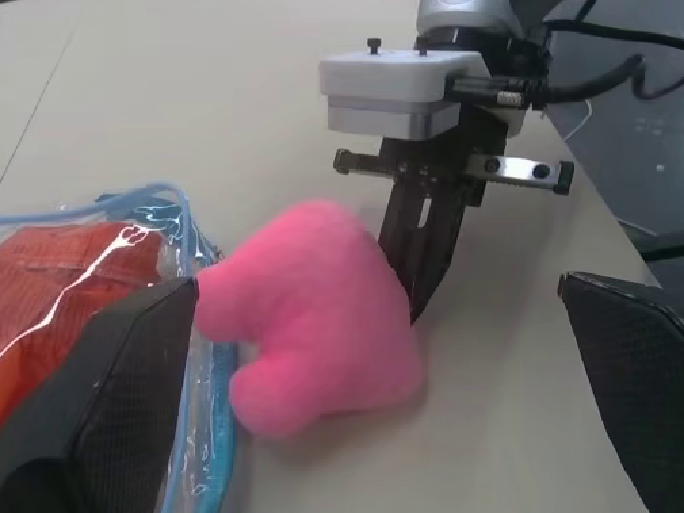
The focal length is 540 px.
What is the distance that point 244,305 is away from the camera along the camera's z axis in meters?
0.197

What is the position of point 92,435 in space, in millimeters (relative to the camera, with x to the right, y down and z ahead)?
(-28, 20, 58)

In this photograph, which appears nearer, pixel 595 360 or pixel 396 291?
pixel 595 360

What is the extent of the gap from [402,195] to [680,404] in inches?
6.74

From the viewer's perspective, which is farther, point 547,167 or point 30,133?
point 30,133

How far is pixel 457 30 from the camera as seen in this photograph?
0.754 feet

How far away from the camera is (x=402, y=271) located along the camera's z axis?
0.236 meters

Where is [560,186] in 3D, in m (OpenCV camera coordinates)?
(0.083, -0.027, 0.207)

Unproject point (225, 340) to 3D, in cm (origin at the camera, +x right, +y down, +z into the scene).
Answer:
(-4.5, 3.2, 20.5)

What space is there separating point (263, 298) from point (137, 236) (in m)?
0.080

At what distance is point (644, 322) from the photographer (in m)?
0.079

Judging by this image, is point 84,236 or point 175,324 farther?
point 84,236

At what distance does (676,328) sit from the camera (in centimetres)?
7.2

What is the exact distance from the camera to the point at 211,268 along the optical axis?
0.665 feet

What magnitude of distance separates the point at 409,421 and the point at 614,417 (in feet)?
0.468

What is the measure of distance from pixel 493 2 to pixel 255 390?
0.604 ft

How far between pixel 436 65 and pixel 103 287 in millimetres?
160

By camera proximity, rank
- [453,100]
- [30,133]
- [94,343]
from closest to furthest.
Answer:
[94,343]
[453,100]
[30,133]

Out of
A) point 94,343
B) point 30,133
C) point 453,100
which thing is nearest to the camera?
point 94,343

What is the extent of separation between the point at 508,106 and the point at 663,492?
0.142 m

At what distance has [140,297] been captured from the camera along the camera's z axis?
0.084 metres

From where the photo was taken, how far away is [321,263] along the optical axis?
7.92 inches

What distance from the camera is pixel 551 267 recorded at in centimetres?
27.3
